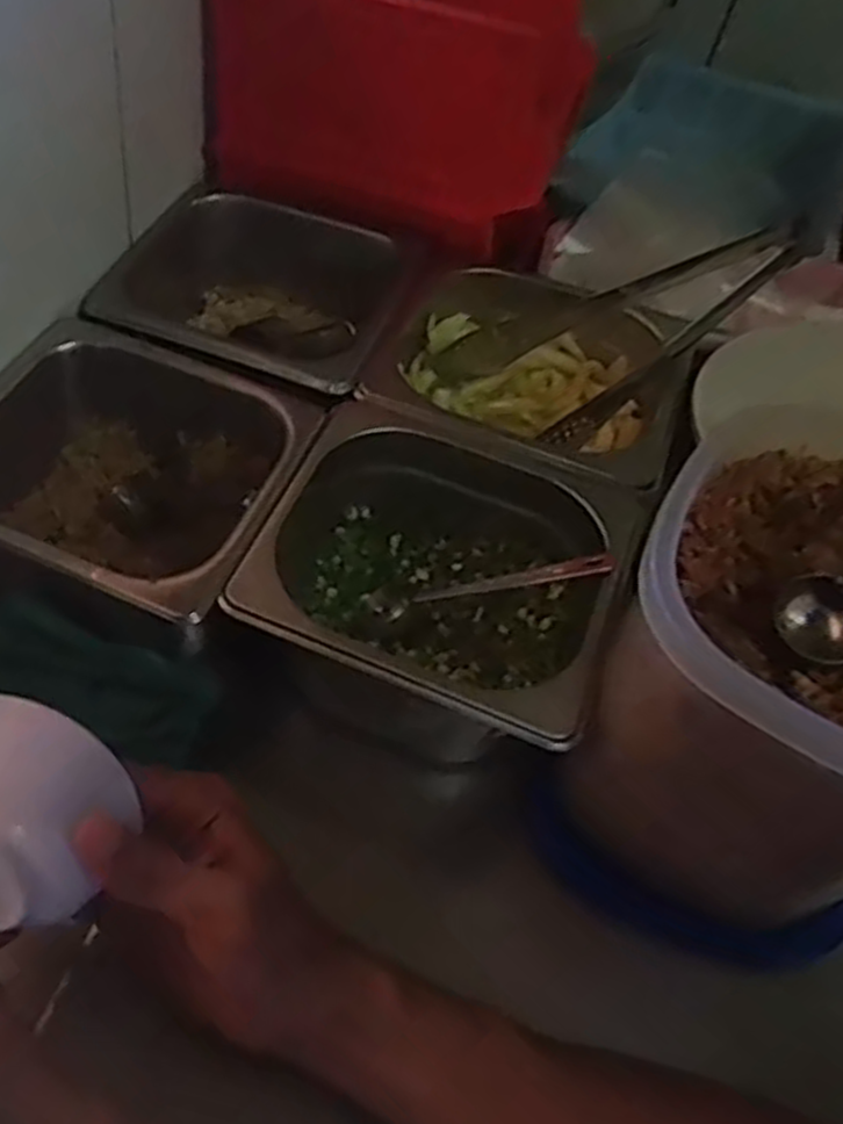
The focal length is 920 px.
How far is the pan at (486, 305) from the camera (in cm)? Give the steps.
Opposite edges: (392, 325), (678, 416)
Real size: about 18.4 cm
Size in pixels = sqrt((678 - 392)^2 + (416 - 325)^2) = 300 px
Distance = focal length * real size / size in pixels = 920 * 18.4 / 300 = 56.4 cm
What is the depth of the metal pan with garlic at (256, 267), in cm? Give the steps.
Opposite edges: (134, 243), (384, 325)
Real size: about 17.3 cm
Size in pixels = sqrt((384 - 134)^2 + (325 - 243)^2) = 263 px
Distance = focal length * real size / size in pixels = 920 * 17.3 / 263 = 60.5 cm
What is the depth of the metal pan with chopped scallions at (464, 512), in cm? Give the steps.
Opposite edges: (228, 580), (588, 701)
Real size: about 19.9 cm
Size in pixels = sqrt((588 - 228)^2 + (701 - 580)^2) = 380 px
Distance = focal length * real size / size in pixels = 920 * 19.9 / 380 = 48.2 cm
